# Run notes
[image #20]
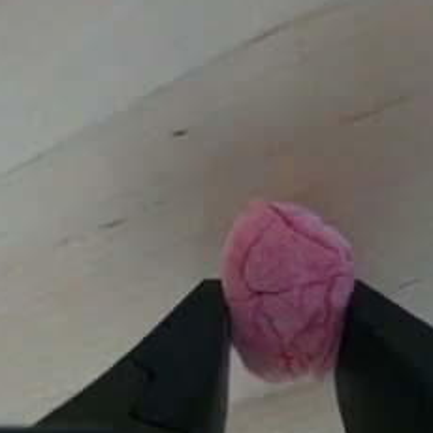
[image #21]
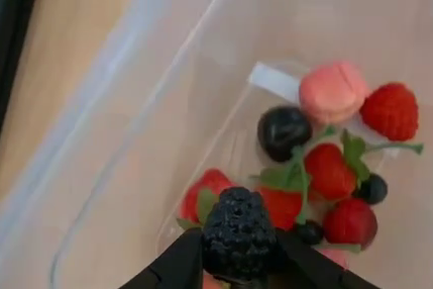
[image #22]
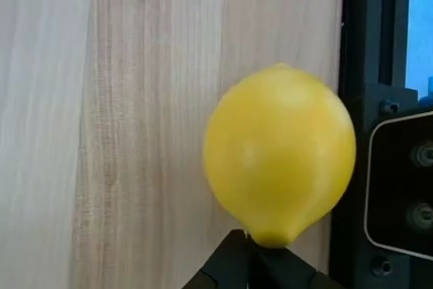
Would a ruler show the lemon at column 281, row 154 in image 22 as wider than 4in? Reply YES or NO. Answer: NO
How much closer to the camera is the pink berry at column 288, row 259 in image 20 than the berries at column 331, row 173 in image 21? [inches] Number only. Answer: 1.9
